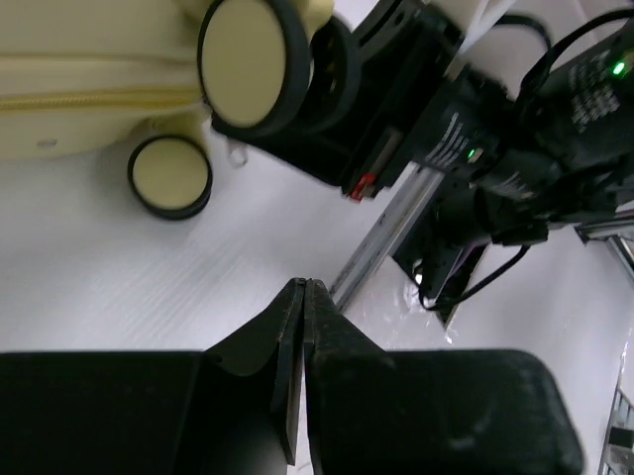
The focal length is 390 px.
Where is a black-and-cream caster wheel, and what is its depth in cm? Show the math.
Pixel: (170, 177)
Endpoints: (170, 135), (170, 220)
Size in the image = 220 - 135 = 85 px
True size ≈ 6.3 cm
Depth = focal length * true size / size in the image = 390 * 6.3 / 85 = 28.9 cm
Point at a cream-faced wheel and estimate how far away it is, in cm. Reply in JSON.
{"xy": [243, 40], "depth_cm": 12.9}
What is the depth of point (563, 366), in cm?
54.9
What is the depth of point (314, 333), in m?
0.09
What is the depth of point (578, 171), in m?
0.25
